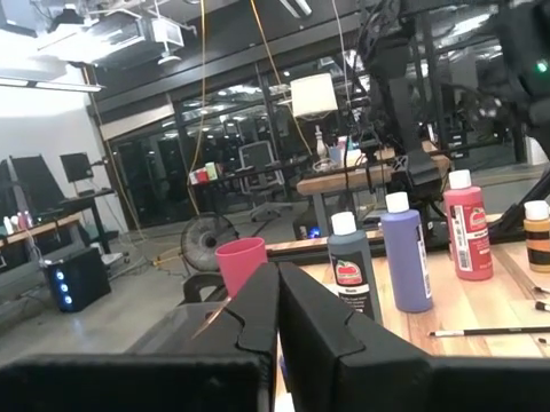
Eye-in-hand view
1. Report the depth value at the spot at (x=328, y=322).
70 mm.
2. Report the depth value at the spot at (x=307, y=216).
2775 mm.
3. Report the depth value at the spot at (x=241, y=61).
4733 mm.
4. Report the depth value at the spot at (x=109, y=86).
5098 mm.
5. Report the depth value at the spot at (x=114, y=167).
5208 mm.
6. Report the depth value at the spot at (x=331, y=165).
2260 mm.
